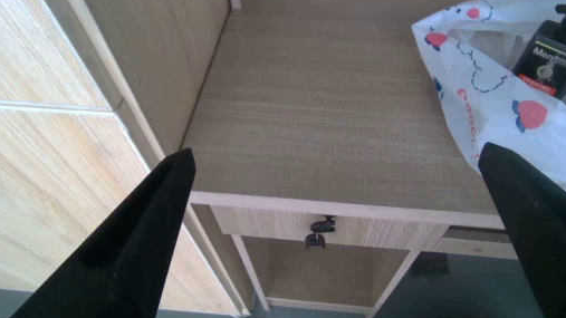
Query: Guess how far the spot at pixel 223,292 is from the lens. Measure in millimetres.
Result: 745 millimetres
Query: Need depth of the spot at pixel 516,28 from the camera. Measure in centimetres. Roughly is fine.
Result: 43 centimetres
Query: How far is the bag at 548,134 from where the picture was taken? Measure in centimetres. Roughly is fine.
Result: 31 centimetres
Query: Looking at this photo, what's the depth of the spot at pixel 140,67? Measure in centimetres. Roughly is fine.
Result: 33 centimetres
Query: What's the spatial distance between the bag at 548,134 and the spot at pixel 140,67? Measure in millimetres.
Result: 359 millimetres
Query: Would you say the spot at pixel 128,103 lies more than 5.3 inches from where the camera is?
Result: Yes
